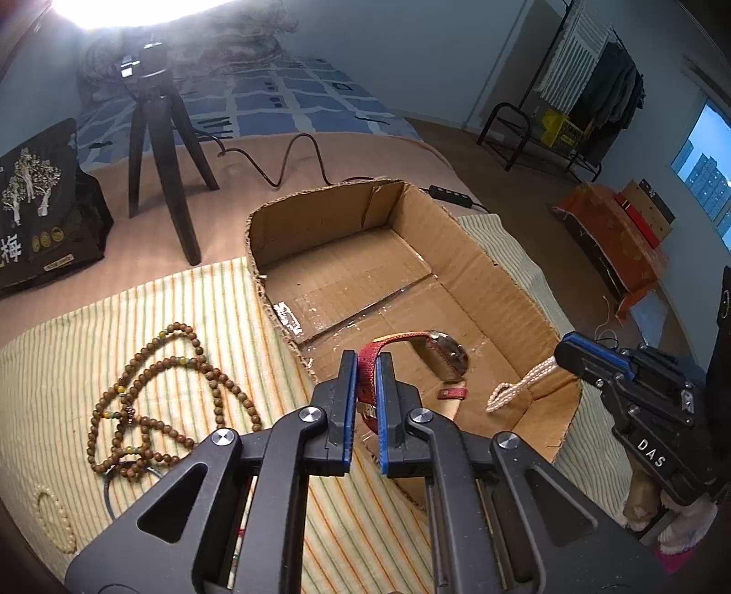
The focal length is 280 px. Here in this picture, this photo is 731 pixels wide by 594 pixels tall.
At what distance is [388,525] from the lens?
0.460ft

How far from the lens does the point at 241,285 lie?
0.218m

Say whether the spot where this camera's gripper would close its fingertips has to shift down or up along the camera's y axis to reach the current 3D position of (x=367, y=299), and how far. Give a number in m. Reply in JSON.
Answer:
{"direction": "up", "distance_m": 0.026}

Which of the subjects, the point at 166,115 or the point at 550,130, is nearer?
the point at 166,115

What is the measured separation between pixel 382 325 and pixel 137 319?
8.15 inches

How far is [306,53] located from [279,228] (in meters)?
1.408

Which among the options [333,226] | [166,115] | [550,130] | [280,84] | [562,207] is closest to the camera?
[166,115]

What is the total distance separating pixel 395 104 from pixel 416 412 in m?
1.821

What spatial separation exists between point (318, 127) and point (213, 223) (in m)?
0.317

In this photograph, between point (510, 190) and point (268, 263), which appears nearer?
point (268, 263)

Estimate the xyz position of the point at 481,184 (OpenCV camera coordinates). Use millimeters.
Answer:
(564, -511, 1235)

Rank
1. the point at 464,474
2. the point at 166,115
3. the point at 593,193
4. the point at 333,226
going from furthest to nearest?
1. the point at 593,193
2. the point at 333,226
3. the point at 166,115
4. the point at 464,474

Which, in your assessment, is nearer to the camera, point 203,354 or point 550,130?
point 203,354

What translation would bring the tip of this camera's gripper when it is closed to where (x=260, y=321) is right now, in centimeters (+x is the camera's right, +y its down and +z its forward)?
(-8.2, -0.9, 7.5)

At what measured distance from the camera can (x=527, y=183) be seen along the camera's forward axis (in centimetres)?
146.5

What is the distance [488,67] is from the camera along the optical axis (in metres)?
1.313

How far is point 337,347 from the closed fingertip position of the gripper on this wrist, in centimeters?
7.9

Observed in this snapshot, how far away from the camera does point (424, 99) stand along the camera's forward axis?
58.22 inches

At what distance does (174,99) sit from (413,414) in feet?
0.897

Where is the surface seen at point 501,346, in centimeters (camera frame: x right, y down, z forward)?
(12.6, 5.4, 23.7)

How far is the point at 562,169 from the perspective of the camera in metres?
2.109

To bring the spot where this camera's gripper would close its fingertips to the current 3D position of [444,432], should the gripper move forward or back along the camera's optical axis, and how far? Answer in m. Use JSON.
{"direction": "back", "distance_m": 0.063}

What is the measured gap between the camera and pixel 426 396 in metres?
0.196

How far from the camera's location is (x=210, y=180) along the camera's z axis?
27.6cm

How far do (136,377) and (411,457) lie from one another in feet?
0.663

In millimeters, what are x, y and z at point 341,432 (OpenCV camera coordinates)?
(-7, 40, 72)

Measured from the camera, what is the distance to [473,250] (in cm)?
23.6
